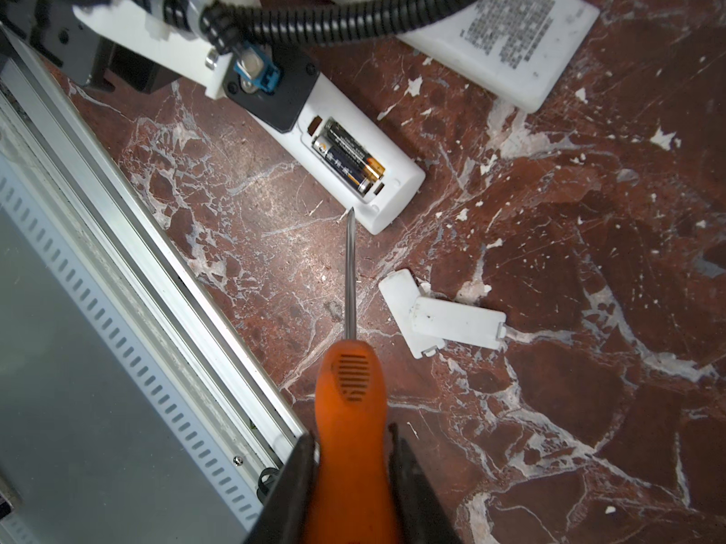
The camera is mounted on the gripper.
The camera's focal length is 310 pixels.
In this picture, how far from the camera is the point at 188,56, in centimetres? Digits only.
11.4
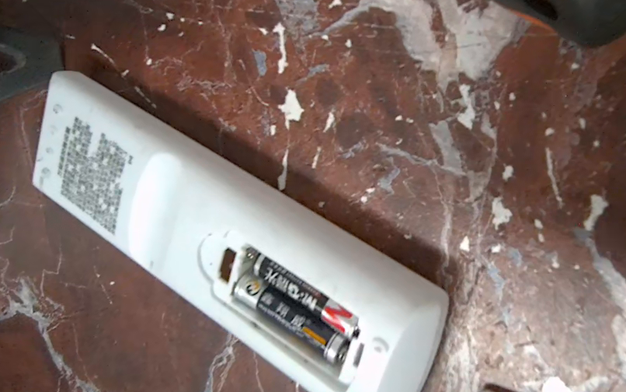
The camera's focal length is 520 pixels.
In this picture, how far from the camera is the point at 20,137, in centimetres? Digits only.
28.3
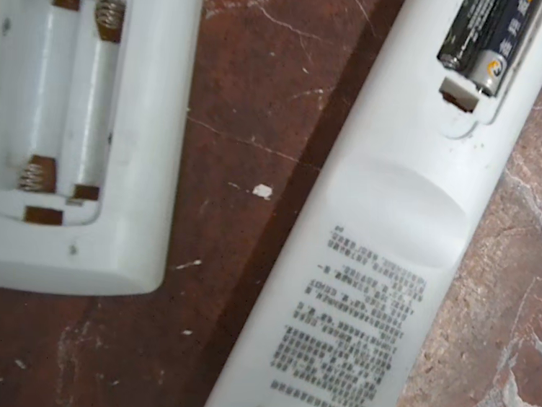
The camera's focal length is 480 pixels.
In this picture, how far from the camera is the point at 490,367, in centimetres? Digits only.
15.2
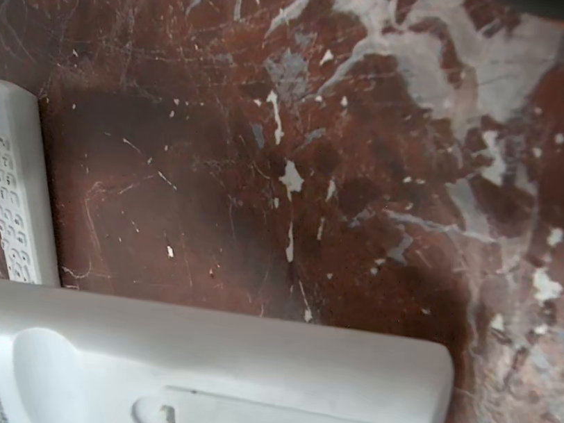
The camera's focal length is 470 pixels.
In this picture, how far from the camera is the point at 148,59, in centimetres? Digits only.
20.5
